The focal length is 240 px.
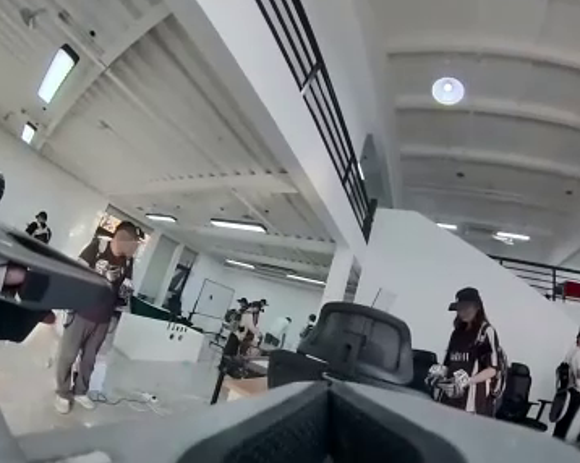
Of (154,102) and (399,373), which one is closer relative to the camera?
(399,373)

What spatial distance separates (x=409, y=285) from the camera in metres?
3.50

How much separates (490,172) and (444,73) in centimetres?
299.1

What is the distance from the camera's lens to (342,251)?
11.215ft

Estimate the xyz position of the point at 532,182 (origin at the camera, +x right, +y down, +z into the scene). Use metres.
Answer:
(6.159, -1.479, 4.472)

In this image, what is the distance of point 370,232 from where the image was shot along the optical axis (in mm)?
4291

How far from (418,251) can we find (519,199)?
473.2 cm

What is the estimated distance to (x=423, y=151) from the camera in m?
5.54

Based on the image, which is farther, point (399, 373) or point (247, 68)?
point (247, 68)

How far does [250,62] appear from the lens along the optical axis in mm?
1310

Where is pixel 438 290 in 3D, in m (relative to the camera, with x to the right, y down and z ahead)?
(2.276, 0.895, 3.252)

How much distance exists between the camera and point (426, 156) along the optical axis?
18.398ft

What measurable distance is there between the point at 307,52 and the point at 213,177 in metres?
1.75

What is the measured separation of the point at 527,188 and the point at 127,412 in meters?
8.89

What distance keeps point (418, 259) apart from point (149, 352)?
4.69 metres

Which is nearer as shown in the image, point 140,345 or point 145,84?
point 145,84

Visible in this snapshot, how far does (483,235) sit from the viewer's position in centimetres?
672.7

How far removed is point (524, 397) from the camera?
163.0cm

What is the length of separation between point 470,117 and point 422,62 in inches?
64.91

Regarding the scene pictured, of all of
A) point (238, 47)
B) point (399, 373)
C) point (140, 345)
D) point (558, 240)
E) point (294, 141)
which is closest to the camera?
point (399, 373)

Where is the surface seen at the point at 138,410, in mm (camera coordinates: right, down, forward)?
(-1549, 1674, 1876)

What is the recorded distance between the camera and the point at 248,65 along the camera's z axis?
4.274ft

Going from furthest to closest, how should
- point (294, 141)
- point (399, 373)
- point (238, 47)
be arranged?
point (294, 141), point (238, 47), point (399, 373)
